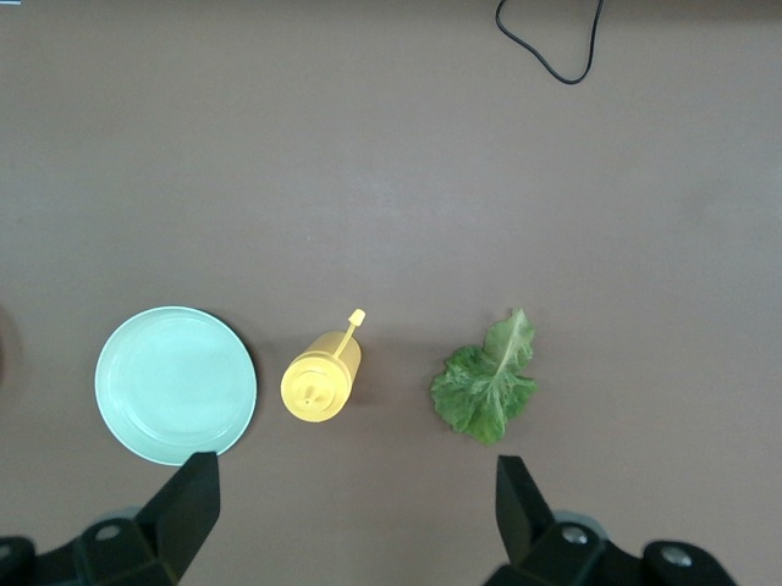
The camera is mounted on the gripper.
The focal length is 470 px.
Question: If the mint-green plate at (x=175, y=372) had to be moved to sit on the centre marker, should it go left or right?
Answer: Right.

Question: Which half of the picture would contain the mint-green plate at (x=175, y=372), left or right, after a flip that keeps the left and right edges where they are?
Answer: Left.

